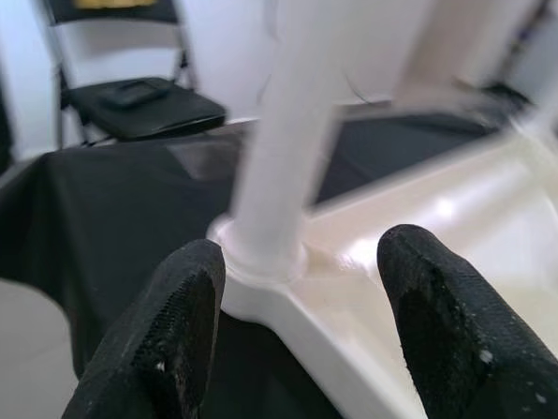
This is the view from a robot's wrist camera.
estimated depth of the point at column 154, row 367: 5.9 cm
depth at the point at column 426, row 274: 7.6 cm
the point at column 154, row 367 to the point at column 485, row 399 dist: 5.1 cm
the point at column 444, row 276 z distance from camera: 7.1 cm
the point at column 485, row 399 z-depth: 5.8 cm
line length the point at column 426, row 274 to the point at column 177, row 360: 4.9 cm
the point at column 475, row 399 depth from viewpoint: 6.1 cm
